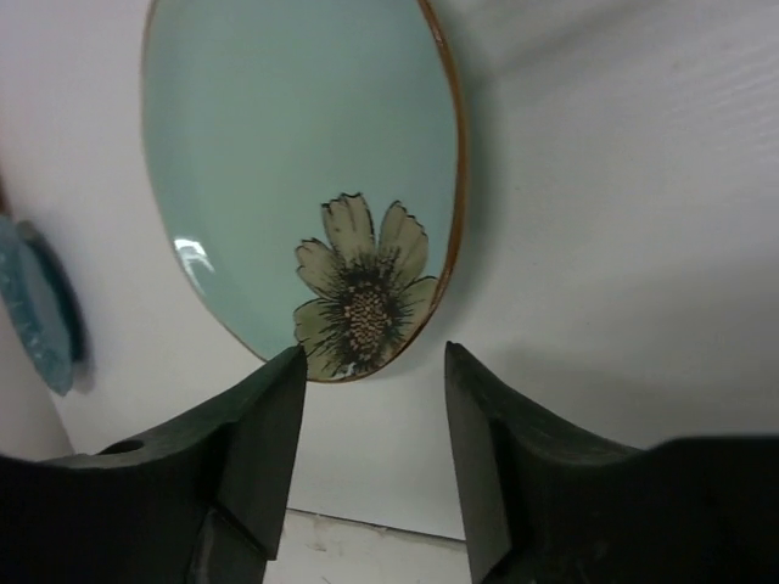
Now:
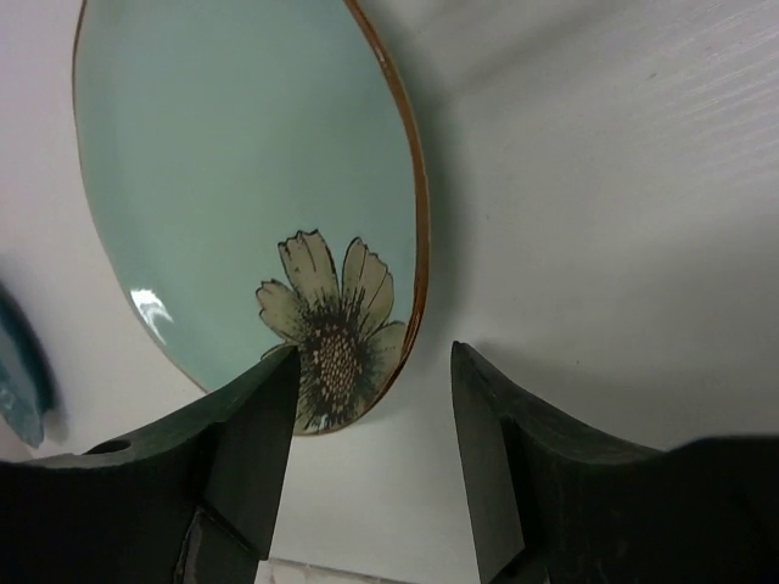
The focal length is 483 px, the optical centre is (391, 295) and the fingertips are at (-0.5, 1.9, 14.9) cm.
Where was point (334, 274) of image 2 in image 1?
[372, 235]
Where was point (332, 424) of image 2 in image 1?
[359, 370]
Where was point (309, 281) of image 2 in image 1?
[348, 240]
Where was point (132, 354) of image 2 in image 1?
[167, 308]
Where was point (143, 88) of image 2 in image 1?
[211, 61]
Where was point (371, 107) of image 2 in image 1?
[423, 83]
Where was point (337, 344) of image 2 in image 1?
[369, 300]
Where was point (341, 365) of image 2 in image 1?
[371, 319]
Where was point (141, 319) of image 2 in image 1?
[186, 270]
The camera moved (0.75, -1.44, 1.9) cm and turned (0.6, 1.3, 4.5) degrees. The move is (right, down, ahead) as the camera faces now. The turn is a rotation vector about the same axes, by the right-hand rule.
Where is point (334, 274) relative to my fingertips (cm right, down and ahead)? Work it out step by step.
Same point in image 1: (372, 235)
Lens distortion: small
Without the rotation = (372, 235) rotated by (-0.6, -1.3, -4.5) degrees = (357, 242)
Shift in y = 242 - 274 = -32 px
Pixels from centre = 242 - 295 = -53 px
Depth = (focal length * move down - pixels from centre * move ahead) / shift = (483 * (-1.44) - (-53) * 1.9) / (-32) = (-695.52 - (-100.7)) / (-32) = -594.82 / (-32) = 18.6 cm
Right of the camera = (x - centre x) * depth / focal length = (334 - 391) * 18.6 / 483 = -2.2 cm
Down from the camera = (y - centre y) * depth / focal length = (274 - 295) * 18.6 / 483 = -0.8 cm
From the fingertips = (right, down, depth) - fingertips = (-2.2, -0.8, 18.6) - (-0.5, 1.9, 14.9) = (-1.7, -2.7, 3.7) cm
Would closing now pinch that exact spot? no
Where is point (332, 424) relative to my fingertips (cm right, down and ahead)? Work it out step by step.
Same point in image 1: (359, 370)
Lens distortion: small
Without the rotation = (359, 370) rotated by (-0.6, -1.3, -4.5) degrees = (354, 378)
Shift in y = 378 - 424 = -46 px
Pixels from centre = 378 - 295 = 83 px
Depth = (focal length * move down - pixels from centre * move ahead) / shift = (483 * (-1.44) - 83 * 1.9) / (-46) = (-695.52 - 157.7) / (-46) = -853.22 / (-46) = 18.5 cm
Right of the camera = (x - centre x) * depth / focal length = (332 - 391) * 18.5 / 483 = -2.3 cm
Down from the camera = (y - centre y) * depth / focal length = (424 - 295) * 18.5 / 483 = 4.9 cm
From the fingertips = (right, down, depth) - fingertips = (-2.3, 4.9, 18.5) - (-0.5, 1.9, 14.9) = (-1.8, 3.0, 3.6) cm
Would closing now pinch that exact spot? no
